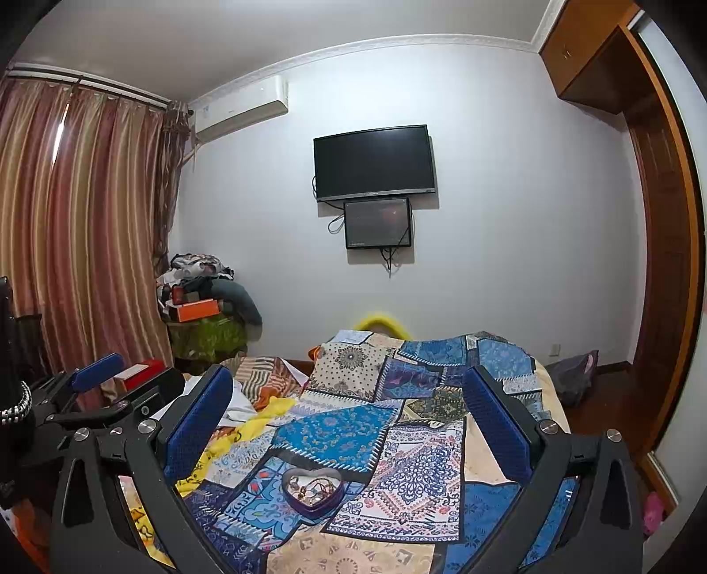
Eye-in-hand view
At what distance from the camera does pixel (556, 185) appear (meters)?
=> 1.257 meters
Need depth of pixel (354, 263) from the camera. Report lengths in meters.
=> 1.720 meters
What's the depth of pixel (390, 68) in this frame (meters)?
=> 1.407 meters
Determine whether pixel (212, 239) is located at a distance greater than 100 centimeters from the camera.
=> Yes
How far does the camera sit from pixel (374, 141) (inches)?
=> 58.5 inches
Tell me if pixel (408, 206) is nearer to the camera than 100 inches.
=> Yes
